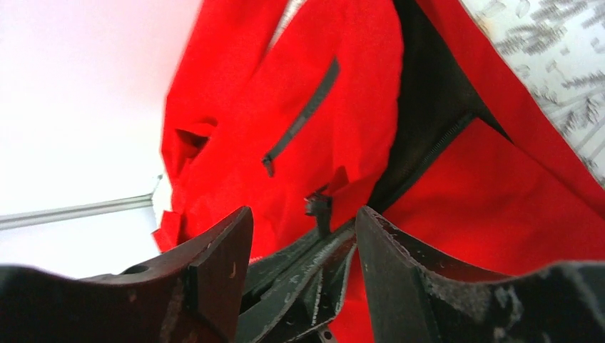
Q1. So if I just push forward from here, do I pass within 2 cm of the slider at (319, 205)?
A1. Yes

